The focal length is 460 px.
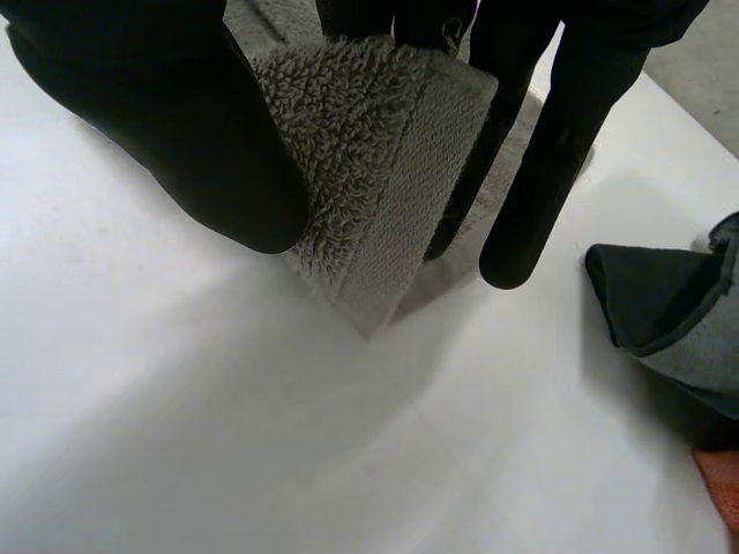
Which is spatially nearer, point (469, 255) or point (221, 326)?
point (221, 326)

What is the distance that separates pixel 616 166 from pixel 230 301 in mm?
327

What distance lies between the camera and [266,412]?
0.163 metres

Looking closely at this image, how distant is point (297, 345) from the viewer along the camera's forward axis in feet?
0.583

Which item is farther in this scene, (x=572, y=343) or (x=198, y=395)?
(x=572, y=343)

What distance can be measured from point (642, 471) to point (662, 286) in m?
0.094

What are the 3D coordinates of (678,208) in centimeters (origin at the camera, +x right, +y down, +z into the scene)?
(25.9, -5.4, 37.3)

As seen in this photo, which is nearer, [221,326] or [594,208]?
[221,326]

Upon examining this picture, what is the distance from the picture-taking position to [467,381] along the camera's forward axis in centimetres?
20.2

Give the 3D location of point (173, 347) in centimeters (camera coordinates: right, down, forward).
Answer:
(-6.8, 2.7, 16.1)

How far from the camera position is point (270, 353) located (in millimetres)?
172

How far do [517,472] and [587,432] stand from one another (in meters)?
0.048

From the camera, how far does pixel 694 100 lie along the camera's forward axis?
0.514 metres

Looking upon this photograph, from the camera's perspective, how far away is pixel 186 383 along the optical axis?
157 mm

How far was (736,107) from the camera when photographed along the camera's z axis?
49.5 cm

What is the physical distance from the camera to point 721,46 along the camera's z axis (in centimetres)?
48.0

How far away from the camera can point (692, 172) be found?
16.80 inches

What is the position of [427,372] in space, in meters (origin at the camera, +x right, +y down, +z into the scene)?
(0.027, 0.043, 0.196)

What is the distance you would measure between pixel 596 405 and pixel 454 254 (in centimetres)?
10.3

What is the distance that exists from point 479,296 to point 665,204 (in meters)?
0.242

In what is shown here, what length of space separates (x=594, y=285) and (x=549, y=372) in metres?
0.074
